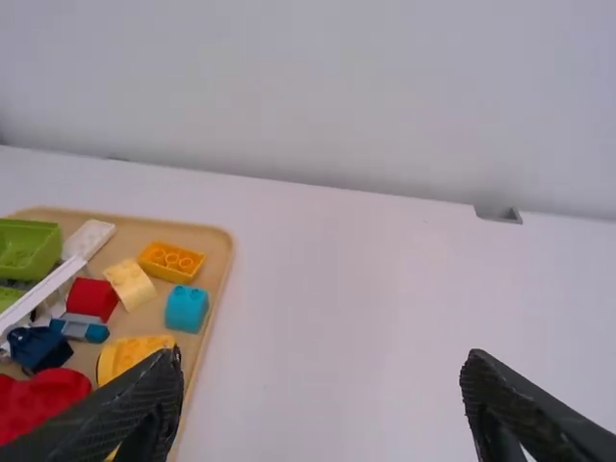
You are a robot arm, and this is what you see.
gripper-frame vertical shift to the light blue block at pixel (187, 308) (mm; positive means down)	143
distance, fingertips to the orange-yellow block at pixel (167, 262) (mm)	334
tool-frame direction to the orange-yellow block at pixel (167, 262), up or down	down
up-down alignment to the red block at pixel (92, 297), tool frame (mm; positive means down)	131
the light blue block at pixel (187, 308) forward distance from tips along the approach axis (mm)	213
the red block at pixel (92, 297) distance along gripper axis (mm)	214
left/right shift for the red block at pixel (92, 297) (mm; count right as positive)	-207
